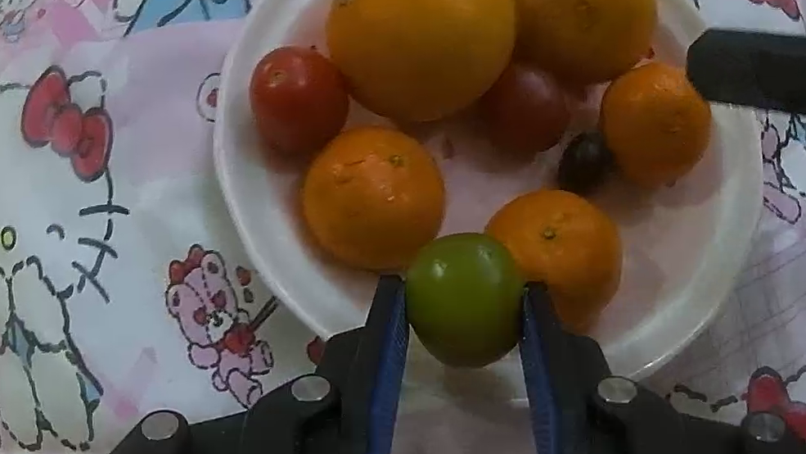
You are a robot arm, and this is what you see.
<question>If this photo were printed on clear film and viewed from the front, would the red tomato at (295,89) be on the right or left of the green fruit at (464,282)?
A. right
B. left</question>
<answer>B</answer>
<question>Sweeping your eyes across this photo in one direction, from which side, right or left, should you start so that the green fruit at (464,282) is seen before the red tomato at (295,89)?
A. right
B. left</question>
<answer>A</answer>
<question>After mirroring the image left-to-right, is the pink strawberry-patterned plate at (686,237) on the left or right side?
A. right
B. left</question>
<answer>B</answer>
